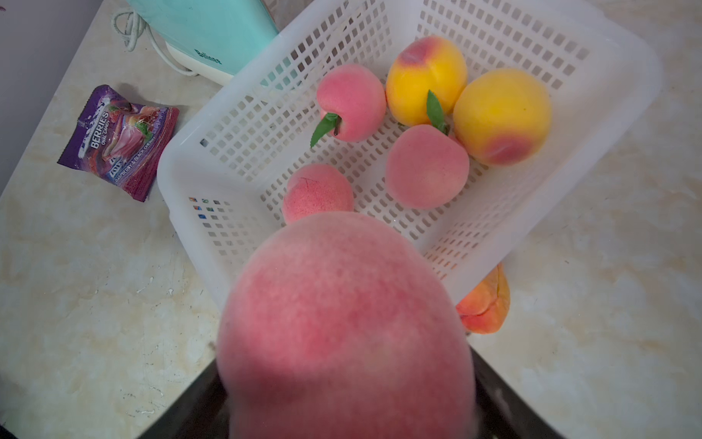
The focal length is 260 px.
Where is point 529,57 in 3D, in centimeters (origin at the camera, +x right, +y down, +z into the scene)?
(16.7, -14.2, 23.9)

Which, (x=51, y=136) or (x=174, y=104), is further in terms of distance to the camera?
(x=51, y=136)

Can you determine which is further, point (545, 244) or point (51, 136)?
point (51, 136)

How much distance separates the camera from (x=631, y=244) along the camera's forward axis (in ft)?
0.838

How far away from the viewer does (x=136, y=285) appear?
13.27 inches

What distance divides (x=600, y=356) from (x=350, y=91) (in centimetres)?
32.6

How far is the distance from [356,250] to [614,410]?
0.315 metres

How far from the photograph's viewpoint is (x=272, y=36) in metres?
0.247

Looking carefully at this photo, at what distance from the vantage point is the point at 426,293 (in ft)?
0.233

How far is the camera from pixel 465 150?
0.236m

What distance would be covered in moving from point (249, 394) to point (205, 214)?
0.207 m

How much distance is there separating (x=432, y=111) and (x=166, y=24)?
35.0 cm

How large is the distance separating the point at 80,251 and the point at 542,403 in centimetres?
59.1

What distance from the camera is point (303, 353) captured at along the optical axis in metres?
0.064

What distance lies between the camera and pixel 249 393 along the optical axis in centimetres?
6.8

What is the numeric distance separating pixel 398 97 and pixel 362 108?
40 mm

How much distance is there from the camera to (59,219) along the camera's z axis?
0.384 meters

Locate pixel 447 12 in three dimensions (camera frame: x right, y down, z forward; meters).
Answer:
(0.106, -0.213, 0.278)

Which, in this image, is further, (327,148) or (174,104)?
(174,104)

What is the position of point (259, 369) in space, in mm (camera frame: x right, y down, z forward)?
(-24, 36, 68)

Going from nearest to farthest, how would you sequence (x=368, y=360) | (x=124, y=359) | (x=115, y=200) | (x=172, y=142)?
(x=368, y=360) < (x=172, y=142) < (x=124, y=359) < (x=115, y=200)

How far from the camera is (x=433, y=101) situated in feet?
0.804

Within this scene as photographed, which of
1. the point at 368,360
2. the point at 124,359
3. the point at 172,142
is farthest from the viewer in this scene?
the point at 124,359
